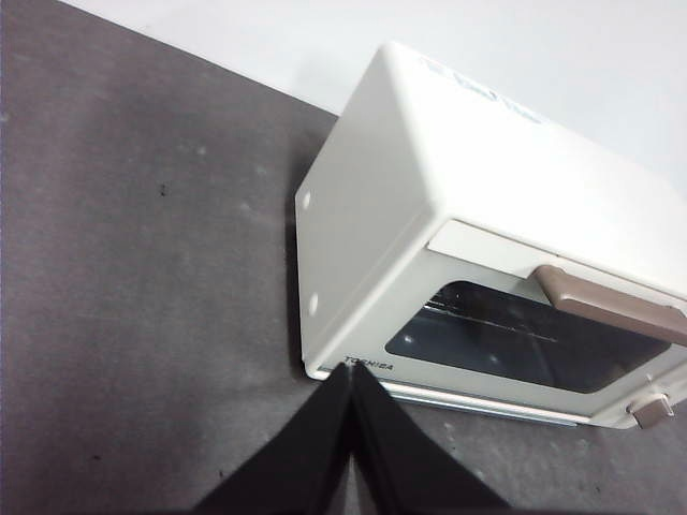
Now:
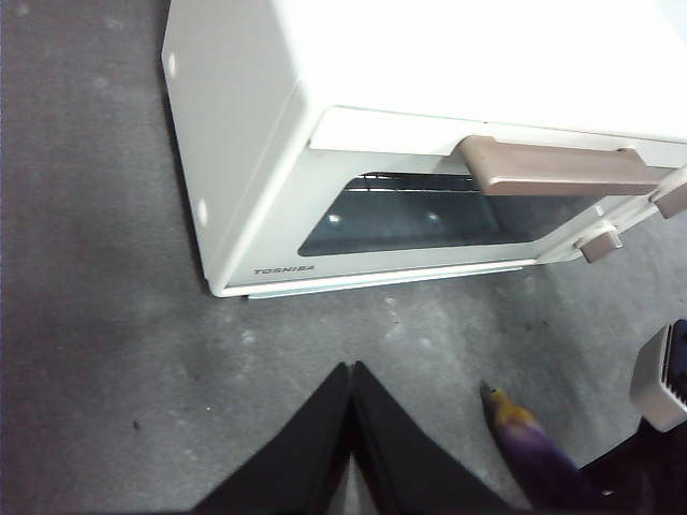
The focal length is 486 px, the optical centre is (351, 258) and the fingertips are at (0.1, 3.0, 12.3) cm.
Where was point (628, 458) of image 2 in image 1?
out of view
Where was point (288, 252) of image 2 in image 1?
[377, 345]
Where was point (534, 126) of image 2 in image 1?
[595, 267]
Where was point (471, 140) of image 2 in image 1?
[545, 268]
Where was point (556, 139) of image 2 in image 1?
[613, 283]
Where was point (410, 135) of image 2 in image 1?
[500, 254]
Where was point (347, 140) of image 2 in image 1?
[454, 247]
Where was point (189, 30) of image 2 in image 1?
[330, 175]
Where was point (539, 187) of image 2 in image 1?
[600, 312]
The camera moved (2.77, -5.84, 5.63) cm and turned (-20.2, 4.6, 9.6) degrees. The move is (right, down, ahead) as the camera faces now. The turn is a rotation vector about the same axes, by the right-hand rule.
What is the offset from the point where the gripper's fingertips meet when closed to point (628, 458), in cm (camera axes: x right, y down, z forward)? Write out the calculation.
Same point in image 1: out of view, so can't triangulate
Depth ≈ 30.0 cm
Right of the camera = (x − centre x) × depth / focal length = (628 − 351) × 30.0 / 486 = 17.1 cm
Down from the camera = (y − centre y) × depth / focal length = (458 − 258) × 30.0 / 486 = 12.3 cm
Offset = (right, down, depth) − fingertips = (17.1, 12.3, 30.0) − (0.1, 3.0, 12.3) = (17.0, 9.3, 17.7) cm
Would the fingertips close on that exact spot? no
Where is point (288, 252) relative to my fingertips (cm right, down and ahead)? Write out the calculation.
Same point in image 1: (377, 345)
Lens distortion: small
Without the rotation = (377, 345) rotated by (20.2, -4.6, -9.6) degrees = (337, 170)
Disparity in y = 170 − 252 = -82 px
Pixels from centre = 170 − 258 = -88 px
Depth = (focal length × move down − pixels from centre × move ahead) / disparity = (486 × (-5.84) − (-88) × 5.63) / (-82) = (-2838.24 − (-495.44)) / (-82) = -2342.8 / (-82) = 28.6 cm
Right of the camera = (x − centre x) × depth / focal length = (288 − 351) × 28.6 / 486 = -3.7 cm
Down from the camera = (y − centre y) × depth / focal length = (252 − 258) × 28.6 / 486 = -0.4 cm
Offset = (right, down, depth) − fingertips = (-3.7, -0.4, 28.6) − (0.1, 3.0, 12.3) = (-3.8, -3.4, 16.3) cm
Would the fingertips close on that exact spot? no
